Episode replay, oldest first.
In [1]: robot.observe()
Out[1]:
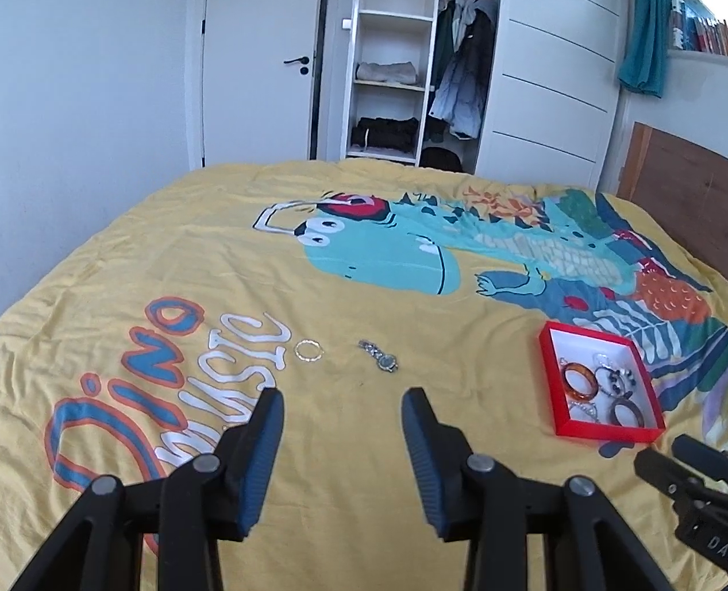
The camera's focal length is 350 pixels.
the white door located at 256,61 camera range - 1722mm
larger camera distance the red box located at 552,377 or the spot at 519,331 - the spot at 519,331
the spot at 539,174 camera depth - 1565mm
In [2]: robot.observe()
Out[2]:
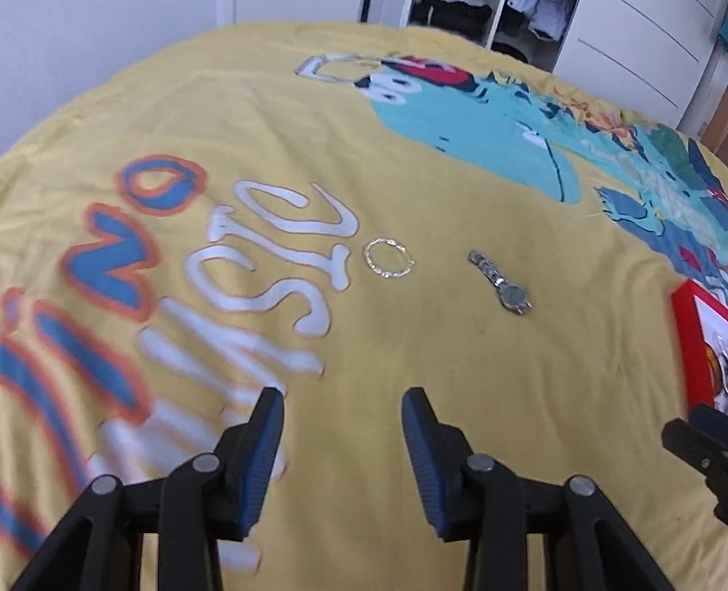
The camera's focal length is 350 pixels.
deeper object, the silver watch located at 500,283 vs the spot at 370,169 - the spot at 370,169
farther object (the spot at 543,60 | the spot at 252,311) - the spot at 543,60
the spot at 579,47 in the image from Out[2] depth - 972mm
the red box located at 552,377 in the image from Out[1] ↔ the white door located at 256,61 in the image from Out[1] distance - 2187mm
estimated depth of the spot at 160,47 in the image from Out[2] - 1238mm
